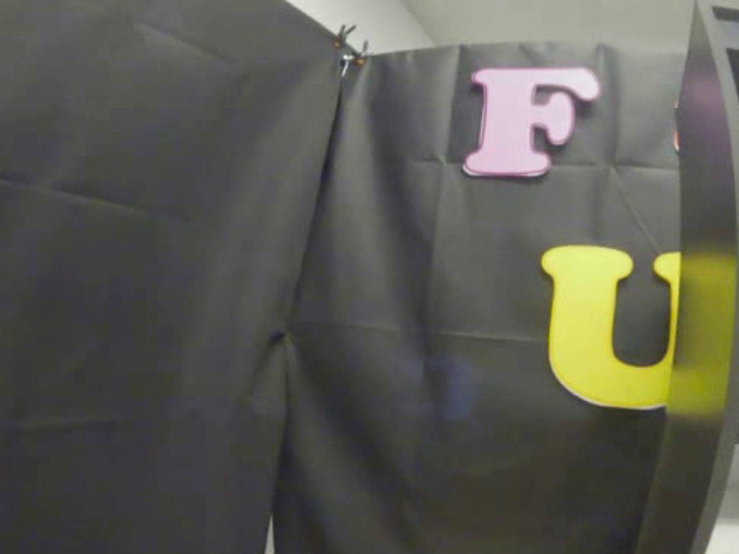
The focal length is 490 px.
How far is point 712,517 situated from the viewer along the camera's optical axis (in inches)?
11.00

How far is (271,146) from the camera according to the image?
106.9 cm

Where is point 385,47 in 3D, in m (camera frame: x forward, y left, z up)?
(2.212, -0.033, 1.345)

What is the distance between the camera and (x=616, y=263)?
2.638 ft

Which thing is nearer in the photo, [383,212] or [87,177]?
[87,177]

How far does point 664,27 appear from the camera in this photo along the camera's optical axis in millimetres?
1906

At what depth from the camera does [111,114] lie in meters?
0.774

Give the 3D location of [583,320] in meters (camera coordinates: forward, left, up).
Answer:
(0.803, -0.385, -0.082)

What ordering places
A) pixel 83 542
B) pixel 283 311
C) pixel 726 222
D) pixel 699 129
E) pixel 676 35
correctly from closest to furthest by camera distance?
pixel 726 222
pixel 699 129
pixel 83 542
pixel 283 311
pixel 676 35

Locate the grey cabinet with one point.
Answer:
[709, 307]

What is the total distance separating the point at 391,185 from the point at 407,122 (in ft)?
0.660

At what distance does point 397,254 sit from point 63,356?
2.284ft

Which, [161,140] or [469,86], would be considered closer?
[161,140]

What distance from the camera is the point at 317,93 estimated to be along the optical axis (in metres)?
1.177

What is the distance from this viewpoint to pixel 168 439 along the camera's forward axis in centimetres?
79.4

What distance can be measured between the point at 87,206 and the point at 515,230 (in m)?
0.811

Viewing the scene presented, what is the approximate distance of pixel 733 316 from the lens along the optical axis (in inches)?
12.36

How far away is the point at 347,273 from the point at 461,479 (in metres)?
0.537
